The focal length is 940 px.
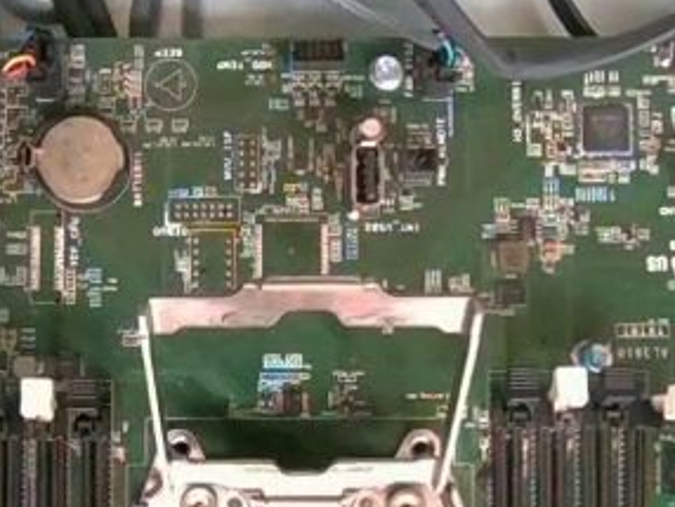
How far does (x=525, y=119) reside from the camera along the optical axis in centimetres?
22.7

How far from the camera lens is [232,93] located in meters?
0.22

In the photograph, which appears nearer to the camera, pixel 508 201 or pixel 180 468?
pixel 180 468

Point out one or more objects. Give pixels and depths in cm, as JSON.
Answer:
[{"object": "thin windowed metal cpu cover", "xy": [310, 314], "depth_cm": 21.6}]

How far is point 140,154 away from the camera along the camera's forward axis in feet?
0.72

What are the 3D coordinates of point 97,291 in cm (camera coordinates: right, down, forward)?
(-5.6, 0.9, 21.4)

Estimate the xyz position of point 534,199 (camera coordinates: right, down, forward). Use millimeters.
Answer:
(46, -12, 225)

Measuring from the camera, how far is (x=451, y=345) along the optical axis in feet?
0.71

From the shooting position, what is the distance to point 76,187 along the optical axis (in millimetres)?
211

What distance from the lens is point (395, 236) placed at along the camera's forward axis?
0.22 metres

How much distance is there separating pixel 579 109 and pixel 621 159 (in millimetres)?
15

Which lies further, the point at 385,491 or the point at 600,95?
the point at 600,95

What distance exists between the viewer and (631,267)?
22.5cm

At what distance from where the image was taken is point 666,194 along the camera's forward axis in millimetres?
227

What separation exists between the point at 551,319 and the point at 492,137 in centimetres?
4.5

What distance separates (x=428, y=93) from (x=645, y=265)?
0.212ft

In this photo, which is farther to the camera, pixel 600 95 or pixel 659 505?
pixel 600 95

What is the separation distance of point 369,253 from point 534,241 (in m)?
0.04
